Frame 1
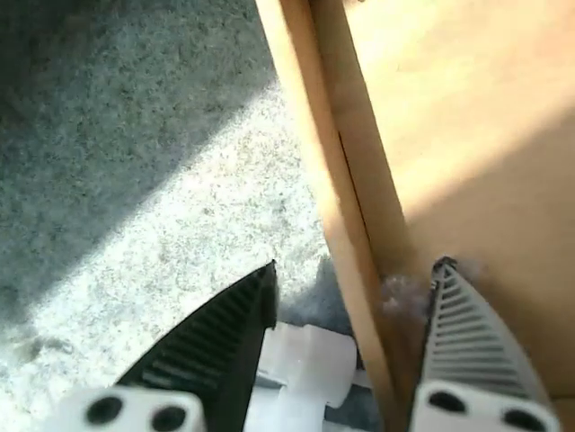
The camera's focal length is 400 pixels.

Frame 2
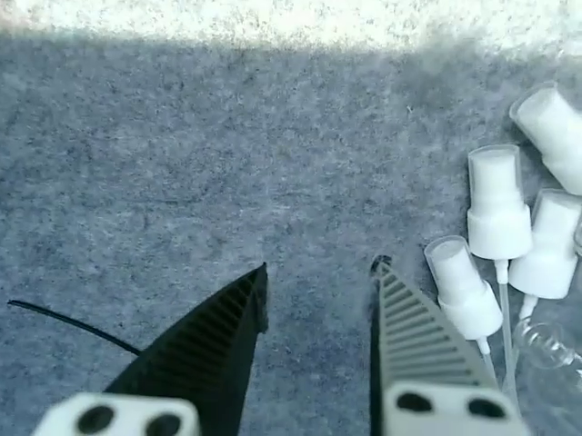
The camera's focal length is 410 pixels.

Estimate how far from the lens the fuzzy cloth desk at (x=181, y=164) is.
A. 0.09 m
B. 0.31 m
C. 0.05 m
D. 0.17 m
D
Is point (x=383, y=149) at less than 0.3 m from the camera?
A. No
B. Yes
B
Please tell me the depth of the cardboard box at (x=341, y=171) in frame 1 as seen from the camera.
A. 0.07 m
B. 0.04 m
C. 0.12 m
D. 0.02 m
C
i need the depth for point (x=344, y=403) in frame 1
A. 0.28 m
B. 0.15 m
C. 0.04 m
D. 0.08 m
B
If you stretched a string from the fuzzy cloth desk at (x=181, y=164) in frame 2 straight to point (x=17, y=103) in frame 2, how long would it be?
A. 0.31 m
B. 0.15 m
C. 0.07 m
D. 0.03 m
C
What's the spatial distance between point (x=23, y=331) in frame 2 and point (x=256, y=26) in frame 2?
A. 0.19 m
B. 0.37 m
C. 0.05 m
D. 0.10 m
A
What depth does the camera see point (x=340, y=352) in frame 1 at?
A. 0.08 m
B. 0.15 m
B
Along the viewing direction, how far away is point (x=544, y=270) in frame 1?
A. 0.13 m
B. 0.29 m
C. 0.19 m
A
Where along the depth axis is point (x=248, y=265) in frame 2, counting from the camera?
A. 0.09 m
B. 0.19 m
B
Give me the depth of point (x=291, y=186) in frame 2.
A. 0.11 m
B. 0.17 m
B
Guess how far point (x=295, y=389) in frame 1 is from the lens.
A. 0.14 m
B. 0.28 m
A
